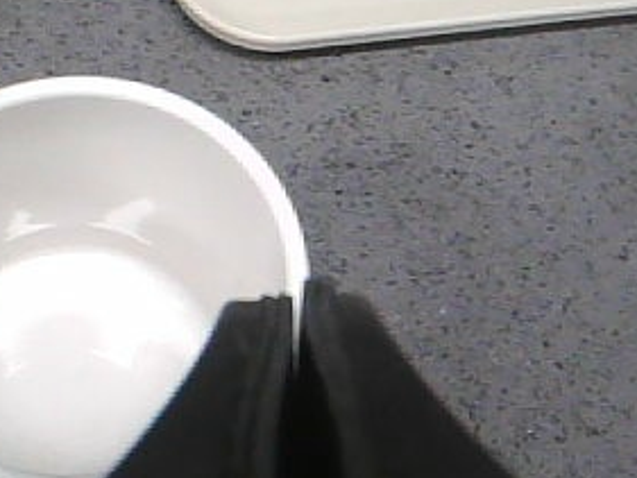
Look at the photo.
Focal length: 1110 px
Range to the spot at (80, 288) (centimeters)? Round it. 32
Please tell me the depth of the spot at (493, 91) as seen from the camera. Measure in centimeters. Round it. 38
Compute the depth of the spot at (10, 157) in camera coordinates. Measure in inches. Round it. 10
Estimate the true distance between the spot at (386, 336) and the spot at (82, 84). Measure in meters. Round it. 0.16
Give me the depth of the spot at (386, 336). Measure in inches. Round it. 4
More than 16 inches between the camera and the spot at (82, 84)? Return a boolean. false
